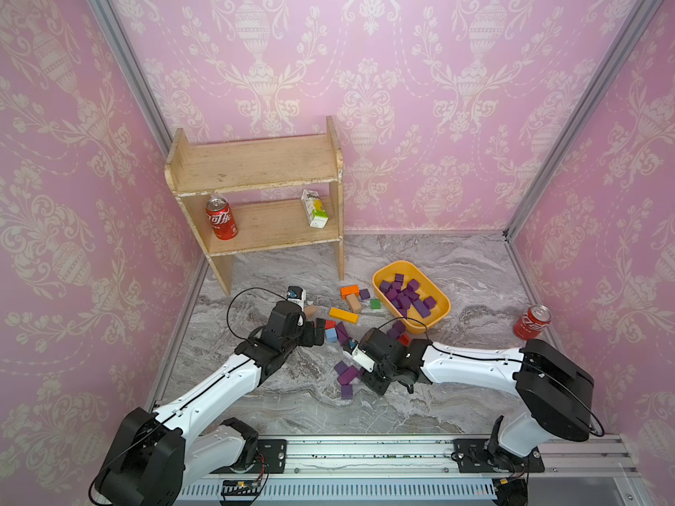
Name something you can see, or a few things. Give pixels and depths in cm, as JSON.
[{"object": "tan wood brick upright", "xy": [352, 300], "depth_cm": 101.1}, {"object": "green white juice carton", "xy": [316, 213], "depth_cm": 91.2}, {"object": "red cola can on shelf", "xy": [223, 223], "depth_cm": 85.8}, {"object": "wooden two-tier shelf", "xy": [265, 225], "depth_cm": 96.0}]
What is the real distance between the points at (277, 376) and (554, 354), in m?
0.675
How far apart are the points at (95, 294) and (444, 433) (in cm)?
89.1
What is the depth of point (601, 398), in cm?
82.6
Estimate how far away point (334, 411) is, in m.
0.822
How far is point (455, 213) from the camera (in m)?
1.190
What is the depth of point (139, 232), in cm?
85.3
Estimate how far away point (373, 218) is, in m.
1.212
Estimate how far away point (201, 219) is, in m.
0.848
